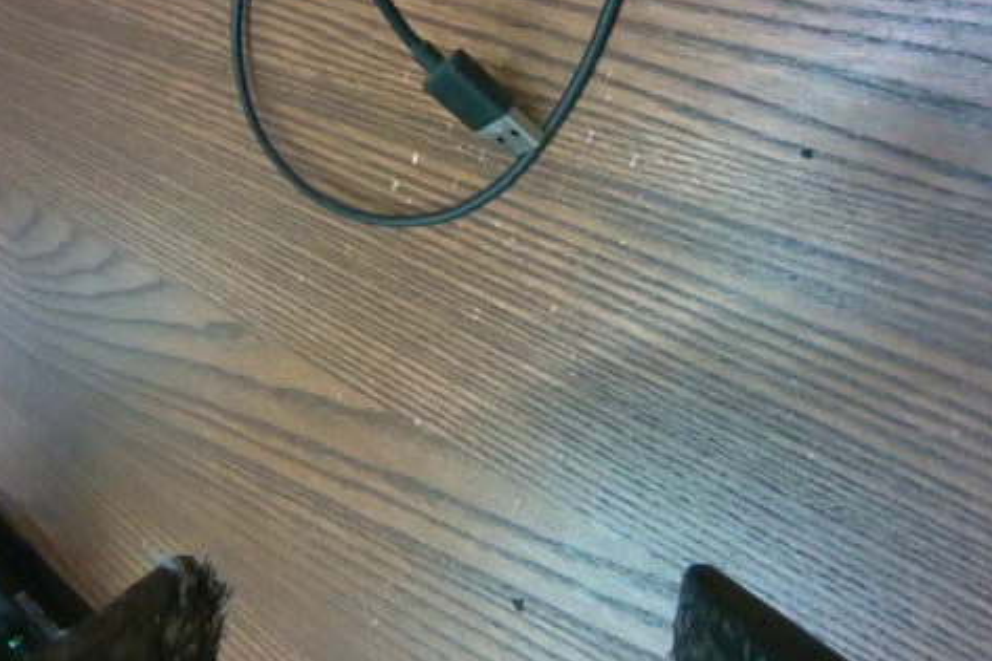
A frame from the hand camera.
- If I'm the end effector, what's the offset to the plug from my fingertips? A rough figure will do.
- right by 0 cm; up by 6 cm; forward by 10 cm
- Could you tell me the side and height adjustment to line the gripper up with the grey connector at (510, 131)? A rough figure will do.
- right by 1 cm; up by 5 cm
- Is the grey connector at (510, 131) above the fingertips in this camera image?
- yes
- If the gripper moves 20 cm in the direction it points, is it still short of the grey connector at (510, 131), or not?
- no
